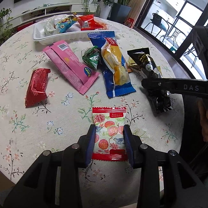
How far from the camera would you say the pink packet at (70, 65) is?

around 0.140 metres

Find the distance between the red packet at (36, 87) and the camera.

around 0.121 metres

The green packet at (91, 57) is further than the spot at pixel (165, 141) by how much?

around 0.028 metres

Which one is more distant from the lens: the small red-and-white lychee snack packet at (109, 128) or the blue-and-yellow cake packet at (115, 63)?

the blue-and-yellow cake packet

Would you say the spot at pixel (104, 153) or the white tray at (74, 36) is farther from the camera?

the white tray at (74, 36)

